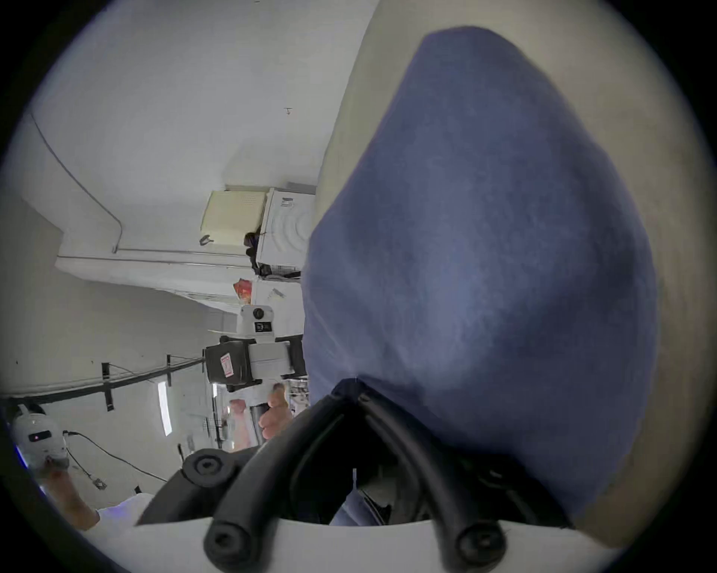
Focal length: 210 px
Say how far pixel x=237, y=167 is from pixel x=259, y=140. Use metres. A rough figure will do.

About 0.3 m

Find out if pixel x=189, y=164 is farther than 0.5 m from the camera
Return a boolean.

True

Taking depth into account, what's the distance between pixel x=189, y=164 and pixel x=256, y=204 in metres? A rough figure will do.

About 0.6 m

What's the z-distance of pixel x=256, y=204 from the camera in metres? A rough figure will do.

About 1.4 m

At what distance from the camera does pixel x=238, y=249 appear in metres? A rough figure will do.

About 2.0 m

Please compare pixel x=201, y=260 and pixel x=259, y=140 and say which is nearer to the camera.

Pixel x=259, y=140

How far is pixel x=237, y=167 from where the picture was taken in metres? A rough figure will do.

About 1.2 m

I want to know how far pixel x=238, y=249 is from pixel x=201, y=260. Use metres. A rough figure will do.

About 0.4 m

